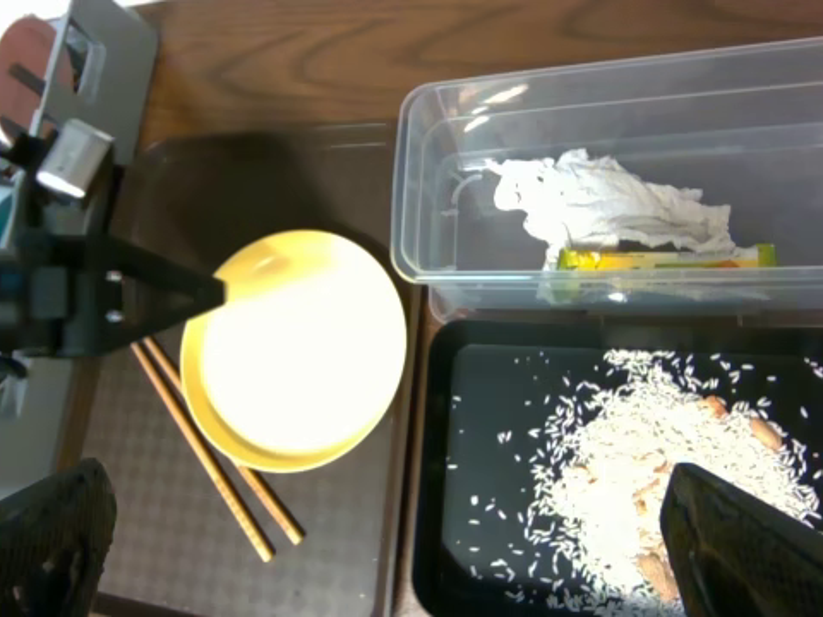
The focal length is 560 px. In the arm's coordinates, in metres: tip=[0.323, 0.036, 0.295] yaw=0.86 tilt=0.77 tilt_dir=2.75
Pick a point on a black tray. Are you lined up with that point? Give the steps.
Black tray: at (475, 374)
Where the gripper would land if lowered straight down: (512, 485)
Error right in the picture ≈ -0.021 m
Error up in the picture ≈ 0.075 m
Picture right, in the arm's axes = (cos(yaw), sin(yaw)) = (cos(0.86), sin(0.86)) = (0.652, 0.758)
Picture up, in the arm's axes = (-sin(yaw), cos(yaw)) = (-0.758, 0.652)
Move = error right * picture right + error up * picture up = -0.021 * (0.652, 0.758) + 0.075 * (-0.758, 0.652) = (-0.071, 0.033) m
Target = tip + move = (0.323, 0.036) + (-0.071, 0.033) = (0.252, 0.069) m
Length of the move = sqrt((-0.071)^2 + 0.033^2) = 0.078 m
Lined up (within 0.02 m)? 0.078 >= 0.02, so no
